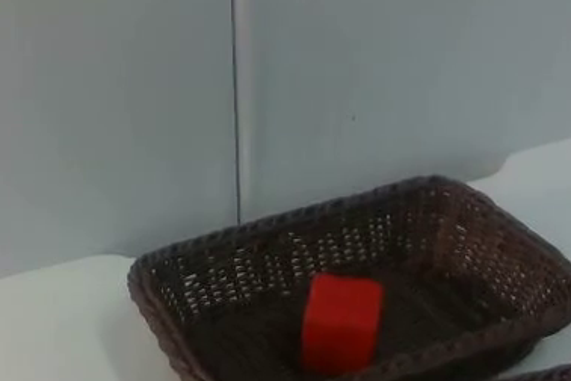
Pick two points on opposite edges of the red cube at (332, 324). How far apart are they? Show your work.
Real span: about 4.7 cm
Opposite edges: (304, 321), (376, 330)
Apparent span = sqrt((376 - 304)^2 + (330 - 321)^2) = 73 px
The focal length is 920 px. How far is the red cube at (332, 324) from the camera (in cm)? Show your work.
Depth = focal length * real span / apparent span = 920 * 4.7 / 73 = 59.2 cm
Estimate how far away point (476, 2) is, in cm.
78.9
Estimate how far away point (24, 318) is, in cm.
72.5
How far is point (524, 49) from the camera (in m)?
0.842
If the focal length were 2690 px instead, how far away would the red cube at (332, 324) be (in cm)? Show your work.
Depth = focal length * real span / apparent span = 2690 * 4.7 / 73 = 173.2 cm
